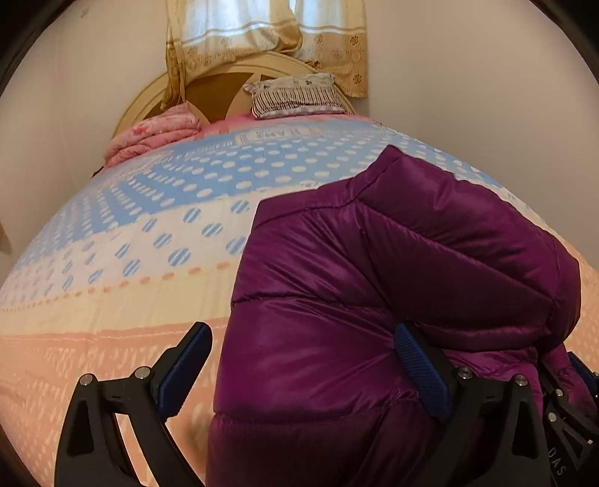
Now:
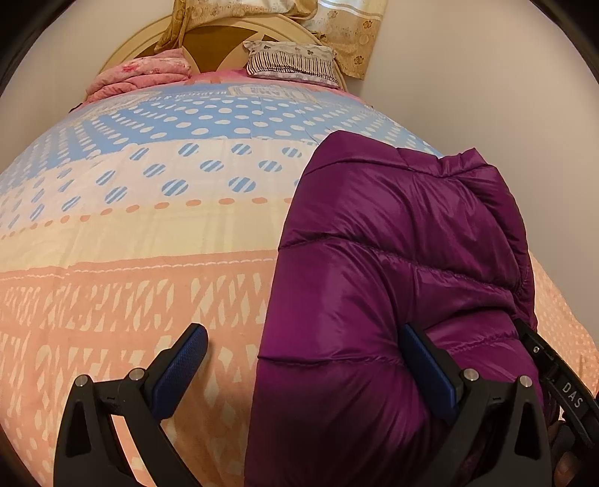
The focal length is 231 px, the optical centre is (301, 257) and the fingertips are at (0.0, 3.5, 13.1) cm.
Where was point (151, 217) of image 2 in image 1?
[159, 288]
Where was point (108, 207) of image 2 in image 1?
[125, 280]
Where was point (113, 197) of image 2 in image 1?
[129, 270]
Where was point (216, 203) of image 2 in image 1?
[214, 268]
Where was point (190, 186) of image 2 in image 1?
[192, 254]
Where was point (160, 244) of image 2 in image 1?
[167, 313]
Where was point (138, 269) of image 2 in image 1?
[149, 336]
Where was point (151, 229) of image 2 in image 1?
[160, 299]
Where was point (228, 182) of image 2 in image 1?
[225, 245]
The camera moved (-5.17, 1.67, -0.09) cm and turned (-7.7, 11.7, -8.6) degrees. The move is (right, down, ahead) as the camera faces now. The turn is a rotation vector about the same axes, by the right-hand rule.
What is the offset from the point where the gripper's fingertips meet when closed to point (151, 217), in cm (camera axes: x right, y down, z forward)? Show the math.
Match in image 1: (159, 288)
Lens distortion: noticeable, but triangulation still works here
Without the rotation = (159, 288) rotated by (7.7, -11.7, 8.6) degrees = (83, 230)
Parallax in x = 83 − 151 = -68 px
Pixels from centre = 83 − 301 = -218 px
Depth = (focal length × move right − pixels from centre × move ahead) ÷ parallax = (231 × (-5.17) − (-218) × (-0.09)) ÷ (-68) = (-1194.27 − 19.62) ÷ (-68) = -1213.89 ÷ (-68) = 17.9 cm
Right of the camera ≈ -14.0 cm
Down from the camera ≈ -3.7 cm
From the fingertips = (right, down, depth) − fingertips = (-14.0, -3.7, 17.9) − (0.0, 3.5, 13.1) = (-14.0, -7.2, 4.8) cm
Would the fingertips close on that exact spot? no
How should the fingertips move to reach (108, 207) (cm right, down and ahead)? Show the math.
Match in image 1: (125, 280)
Lens distortion: noticeable, but triangulation still works here
Without the rotation = (125, 280) rotated by (7.7, -11.7, 8.6) degrees = (35, 214)
Parallax in x = 35 − 108 = -73 px
Pixels from centre = 35 − 301 = -266 px
Depth = (focal length × move right − pixels from centre × move ahead) ÷ parallax = (231 × (-5.17) − (-266) × (-0.09)) ÷ (-73) = (-1194.27 − 23.94) ÷ (-73) = -1218.21 ÷ (-73) = 16.7 cm
Right of the camera ≈ -19.4 cm
Down from the camera ≈ -4.9 cm
From the fingertips = (right, down, depth) − fingertips = (-19.4, -4.9, 16.7) − (0.0, 3.5, 13.1) = (-19.4, -8.4, 3.6) cm
Would the fingertips close on that exact spot? no
